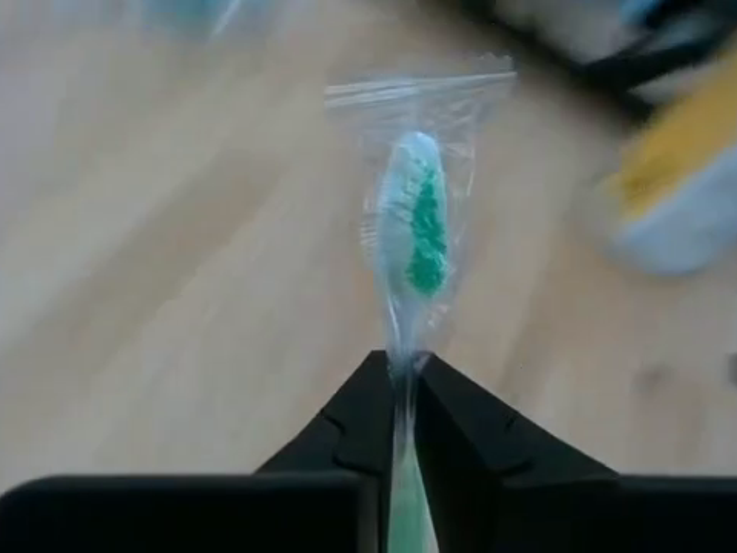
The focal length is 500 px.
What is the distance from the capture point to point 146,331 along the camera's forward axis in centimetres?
24.6

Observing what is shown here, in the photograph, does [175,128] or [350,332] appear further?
[175,128]

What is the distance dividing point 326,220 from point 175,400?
0.454ft

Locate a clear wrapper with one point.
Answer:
[413,231]

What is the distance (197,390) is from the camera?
0.240 m

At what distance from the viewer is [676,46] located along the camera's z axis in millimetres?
466

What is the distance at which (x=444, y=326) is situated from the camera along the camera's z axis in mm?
303

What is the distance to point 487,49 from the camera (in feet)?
1.496

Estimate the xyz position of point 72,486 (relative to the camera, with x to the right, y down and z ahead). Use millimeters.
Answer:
(-21, 15, 35)

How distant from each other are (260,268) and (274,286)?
0.53 inches

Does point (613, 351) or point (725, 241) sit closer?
point (613, 351)

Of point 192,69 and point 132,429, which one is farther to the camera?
point 192,69

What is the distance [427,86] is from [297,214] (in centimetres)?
17.5

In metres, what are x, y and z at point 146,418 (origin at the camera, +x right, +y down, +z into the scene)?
(-0.104, 0.066, 0.227)

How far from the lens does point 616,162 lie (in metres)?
0.401

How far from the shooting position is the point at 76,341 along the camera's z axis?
233 millimetres

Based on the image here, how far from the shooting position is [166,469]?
0.724ft

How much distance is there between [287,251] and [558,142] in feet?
0.866
